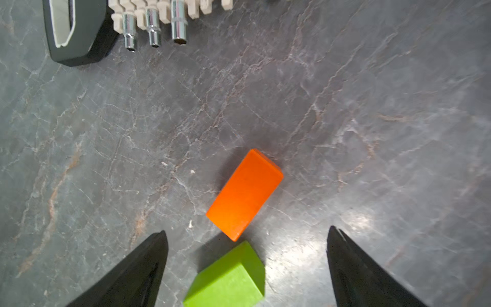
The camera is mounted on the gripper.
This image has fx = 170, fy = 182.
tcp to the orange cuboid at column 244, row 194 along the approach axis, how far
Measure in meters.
0.039 meters more.
